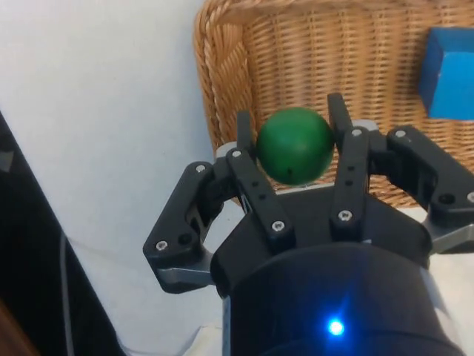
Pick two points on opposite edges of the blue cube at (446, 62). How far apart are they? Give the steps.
Physical size ≈ 6.7 cm
Endpoints: (446, 27), (446, 119)
Apparent size = 119 - 27 = 92 px
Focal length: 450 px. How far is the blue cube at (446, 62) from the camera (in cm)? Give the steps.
Distance = focal length * physical size / apparent size = 450 * 6.7 / 92 = 32.8 cm
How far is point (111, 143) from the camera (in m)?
0.457
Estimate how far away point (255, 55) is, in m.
0.364
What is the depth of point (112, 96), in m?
0.422
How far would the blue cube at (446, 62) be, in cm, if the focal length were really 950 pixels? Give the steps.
Distance = focal length * physical size / apparent size = 950 * 6.7 / 92 = 69.2 cm
